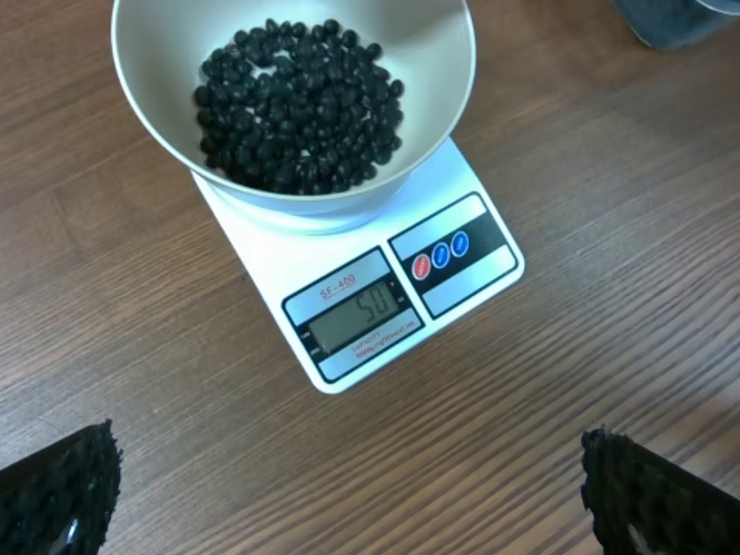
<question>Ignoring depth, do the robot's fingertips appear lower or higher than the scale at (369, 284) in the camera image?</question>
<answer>lower</answer>
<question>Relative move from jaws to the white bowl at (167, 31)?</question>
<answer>left 10.0 centimetres, then up 7.4 centimetres, then forward 21.4 centimetres</answer>
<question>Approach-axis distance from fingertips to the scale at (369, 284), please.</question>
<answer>about 19.2 centimetres</answer>
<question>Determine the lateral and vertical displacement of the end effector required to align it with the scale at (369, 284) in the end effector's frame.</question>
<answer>right 0.4 centimetres, then down 6.0 centimetres</answer>
